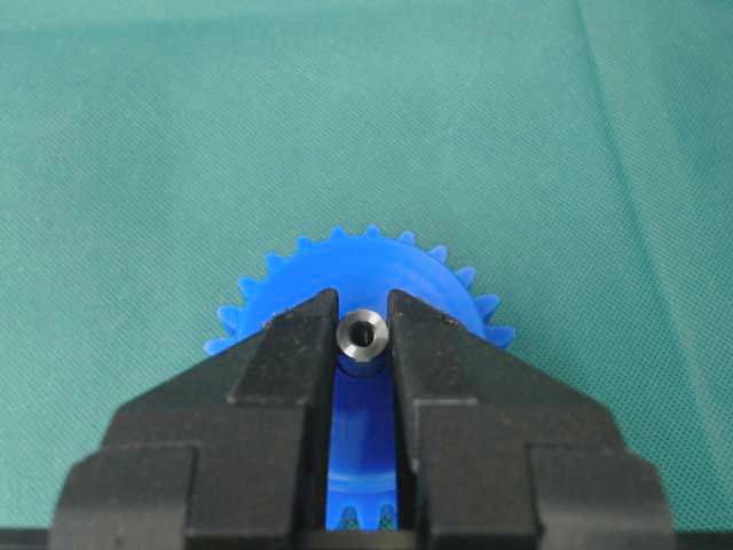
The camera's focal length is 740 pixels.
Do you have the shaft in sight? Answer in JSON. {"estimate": true}
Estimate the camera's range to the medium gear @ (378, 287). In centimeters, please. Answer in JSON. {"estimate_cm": 17.9}
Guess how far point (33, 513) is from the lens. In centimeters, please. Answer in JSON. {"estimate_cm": 20.0}
